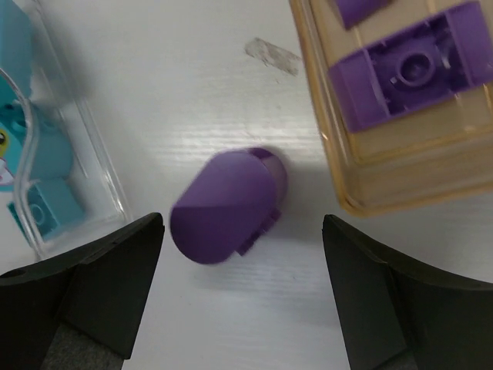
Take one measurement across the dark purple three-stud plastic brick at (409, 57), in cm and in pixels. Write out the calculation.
Physical size: about 3.1 cm
Edges: (399, 32), (429, 104)
Size in the image = sqrt((429 - 399)^2 + (104 - 32)^2) = 78 px
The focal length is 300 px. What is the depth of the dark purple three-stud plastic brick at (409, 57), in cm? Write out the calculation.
Distance = focal length * physical size / size in the image = 300 * 3.1 / 78 = 11.9 cm
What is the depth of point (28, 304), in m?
0.062
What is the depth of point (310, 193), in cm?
16.1
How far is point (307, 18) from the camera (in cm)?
14.7
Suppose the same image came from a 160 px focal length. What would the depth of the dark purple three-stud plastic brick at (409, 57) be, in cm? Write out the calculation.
Distance = focal length * physical size / size in the image = 160 * 3.1 / 78 = 6.4 cm
